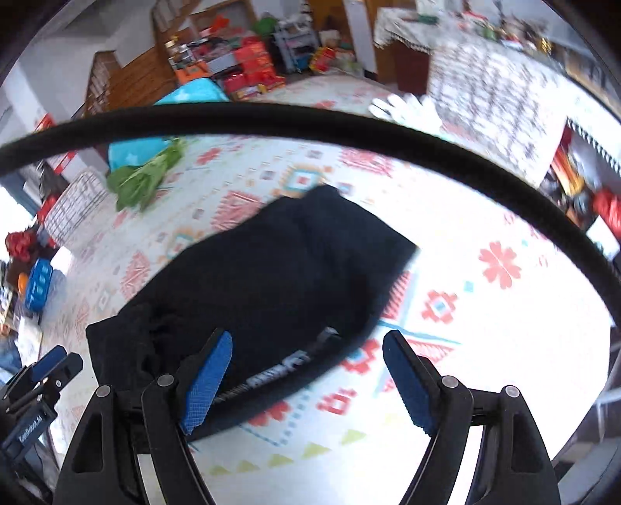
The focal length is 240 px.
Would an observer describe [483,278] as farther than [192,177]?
No

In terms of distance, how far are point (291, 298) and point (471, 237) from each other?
19.8 centimetres

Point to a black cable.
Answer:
[311,124]

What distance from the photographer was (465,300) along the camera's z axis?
183 millimetres

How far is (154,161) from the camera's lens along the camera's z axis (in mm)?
423

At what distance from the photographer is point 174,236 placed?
0.325 metres

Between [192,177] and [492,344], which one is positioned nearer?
[492,344]

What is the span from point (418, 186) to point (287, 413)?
0.283 metres

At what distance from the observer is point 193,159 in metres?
0.440

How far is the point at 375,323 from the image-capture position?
0.635ft

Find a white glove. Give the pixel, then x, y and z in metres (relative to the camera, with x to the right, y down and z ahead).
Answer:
[408,107], at (0.183, -0.291, 0.333)

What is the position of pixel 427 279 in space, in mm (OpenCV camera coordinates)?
(112, 11, 203)

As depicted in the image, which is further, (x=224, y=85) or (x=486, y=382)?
(x=224, y=85)

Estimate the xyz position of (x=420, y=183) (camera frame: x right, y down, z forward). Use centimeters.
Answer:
(14.0, -10.4, 26.0)

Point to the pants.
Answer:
(272, 280)

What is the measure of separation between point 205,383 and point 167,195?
1.433ft

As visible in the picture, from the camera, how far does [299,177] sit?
0.313m

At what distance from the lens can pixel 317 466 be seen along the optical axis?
14.7 cm

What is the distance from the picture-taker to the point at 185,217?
33.9 centimetres

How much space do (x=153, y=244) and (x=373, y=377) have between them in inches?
14.54
